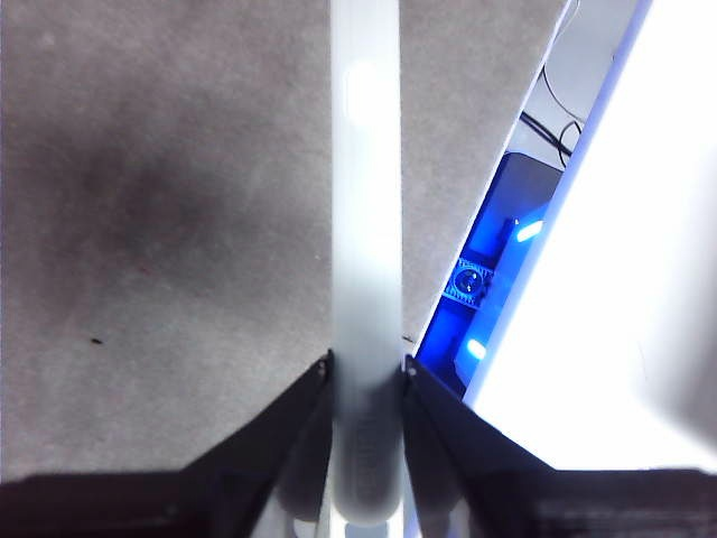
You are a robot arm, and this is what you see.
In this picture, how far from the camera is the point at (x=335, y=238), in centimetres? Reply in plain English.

Looking through the camera, the point at (x=335, y=238) is about 12.0 cm away.

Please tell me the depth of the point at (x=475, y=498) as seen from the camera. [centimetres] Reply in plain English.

From where the picture was taken, the point at (x=475, y=498) is about 7.0 cm away.

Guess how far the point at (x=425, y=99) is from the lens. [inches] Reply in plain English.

The depth of the point at (x=425, y=99) is 10.9 in.

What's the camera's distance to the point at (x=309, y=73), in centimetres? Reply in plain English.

The point at (x=309, y=73) appears at a camera distance of 27.3 cm.

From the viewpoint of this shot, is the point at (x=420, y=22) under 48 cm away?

yes

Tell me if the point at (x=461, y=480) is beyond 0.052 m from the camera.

yes

